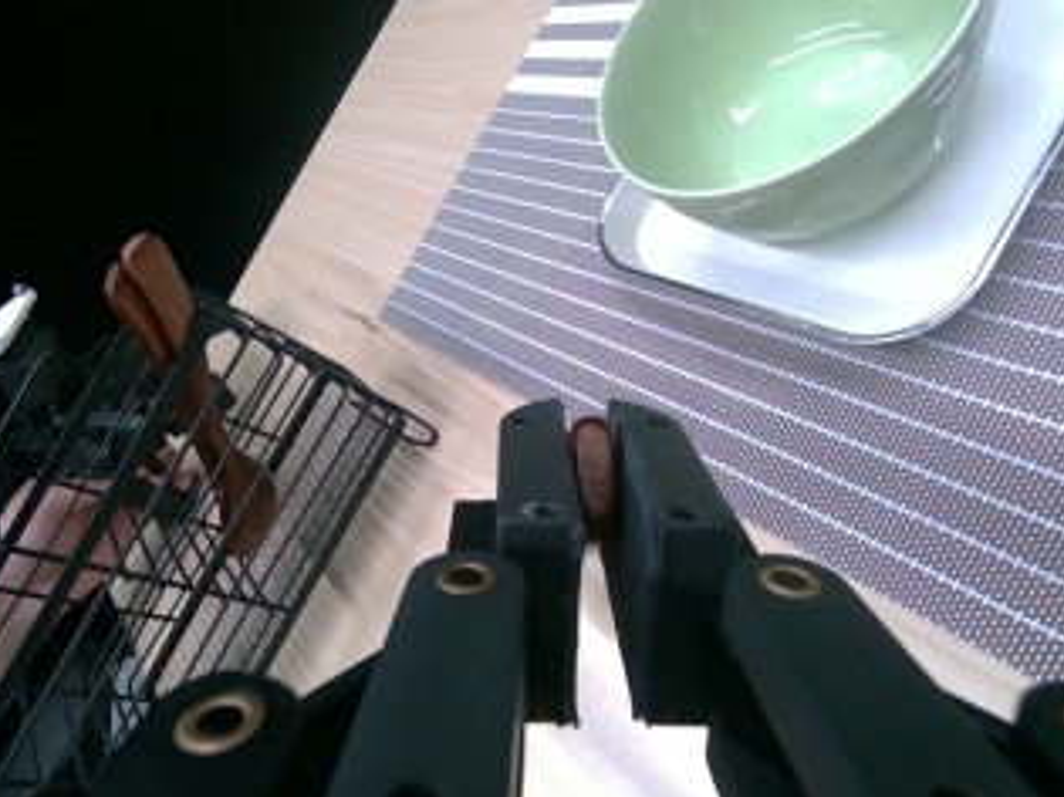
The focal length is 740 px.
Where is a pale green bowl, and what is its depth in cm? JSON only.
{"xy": [785, 103], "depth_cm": 27.7}
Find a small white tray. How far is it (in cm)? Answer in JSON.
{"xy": [869, 281], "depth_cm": 24.4}
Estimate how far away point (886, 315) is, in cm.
23.6
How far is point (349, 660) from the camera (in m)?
0.345
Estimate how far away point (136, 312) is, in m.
0.246
